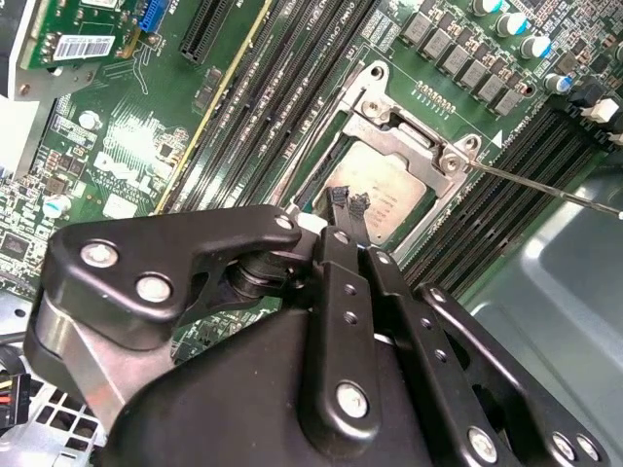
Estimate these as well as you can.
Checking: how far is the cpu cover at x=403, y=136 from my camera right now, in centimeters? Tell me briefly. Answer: The depth of the cpu cover at x=403, y=136 is 16.6cm.
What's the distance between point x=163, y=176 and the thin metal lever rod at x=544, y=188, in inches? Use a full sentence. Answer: The estimated distance from the thin metal lever rod at x=544, y=188 to point x=163, y=176 is 6.2in.
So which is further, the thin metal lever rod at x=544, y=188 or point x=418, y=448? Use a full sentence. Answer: Comparing the thin metal lever rod at x=544, y=188 with point x=418, y=448, the object at greater depth is the thin metal lever rod at x=544, y=188.
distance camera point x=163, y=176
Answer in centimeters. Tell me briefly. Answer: Looking through the camera, point x=163, y=176 is about 17.6cm away.
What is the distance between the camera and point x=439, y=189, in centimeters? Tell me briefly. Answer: In this image, the depth of point x=439, y=189 is roughly 17.7cm.
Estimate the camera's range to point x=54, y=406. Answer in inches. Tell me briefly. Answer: Looking through the camera, point x=54, y=406 is about 8.9in away.
